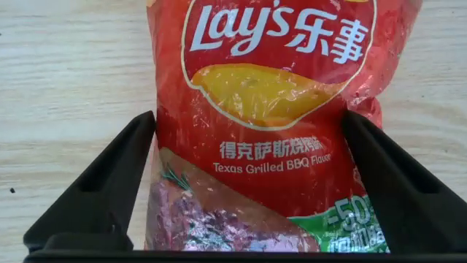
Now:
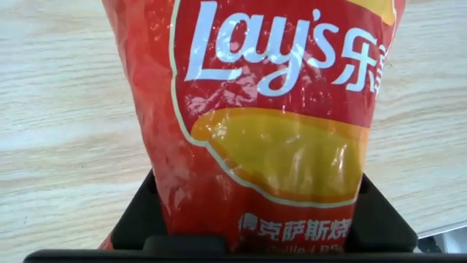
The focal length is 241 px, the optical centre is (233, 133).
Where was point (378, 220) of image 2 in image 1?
on the gripper
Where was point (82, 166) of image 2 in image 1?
hidden
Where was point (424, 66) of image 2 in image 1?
out of view
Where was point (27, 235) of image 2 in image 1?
hidden
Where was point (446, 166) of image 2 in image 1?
out of view
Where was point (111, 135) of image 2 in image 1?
hidden
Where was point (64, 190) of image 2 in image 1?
hidden
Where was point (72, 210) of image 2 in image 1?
hidden
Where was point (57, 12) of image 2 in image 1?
out of view
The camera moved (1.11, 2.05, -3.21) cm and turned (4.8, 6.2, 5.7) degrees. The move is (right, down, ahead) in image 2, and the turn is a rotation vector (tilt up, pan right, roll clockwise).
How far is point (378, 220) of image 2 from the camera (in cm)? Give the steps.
Match in image 1: it moves with the camera, so can't triangulate
Depth by eye ≈ 7.4 cm
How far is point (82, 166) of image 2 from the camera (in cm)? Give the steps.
Match in image 1: hidden, so can't triangulate
Depth by eye ≈ 18.9 cm
